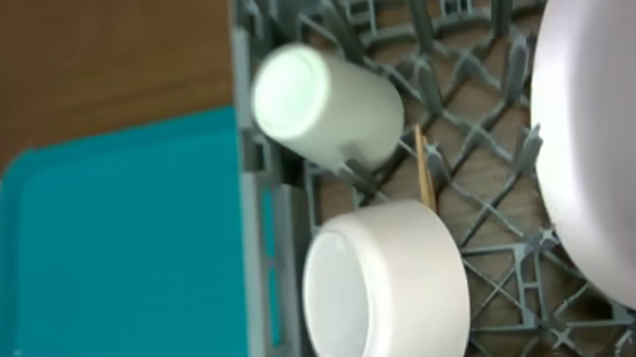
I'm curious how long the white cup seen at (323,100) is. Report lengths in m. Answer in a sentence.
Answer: At its longest, the white cup seen at (323,100) measures roughly 0.106 meters.
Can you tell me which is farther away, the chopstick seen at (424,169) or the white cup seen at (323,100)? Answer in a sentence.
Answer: Out of the chopstick seen at (424,169) and the white cup seen at (323,100), the one further from the camera is the chopstick.
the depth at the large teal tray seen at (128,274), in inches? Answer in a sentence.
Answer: From the lens, the large teal tray seen at (128,274) is about 17.2 inches away.
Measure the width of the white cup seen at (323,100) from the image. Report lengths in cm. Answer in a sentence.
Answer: To fit around the white cup seen at (323,100), the fingers should spread 6.4 centimeters.
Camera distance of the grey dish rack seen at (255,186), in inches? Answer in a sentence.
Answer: From the viewpoint of this photo, the grey dish rack seen at (255,186) is 11.8 inches away.
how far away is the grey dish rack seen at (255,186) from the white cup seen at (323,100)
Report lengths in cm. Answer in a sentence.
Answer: The real-world distance between the white cup seen at (323,100) and the grey dish rack seen at (255,186) is approximately 6.6 centimeters.
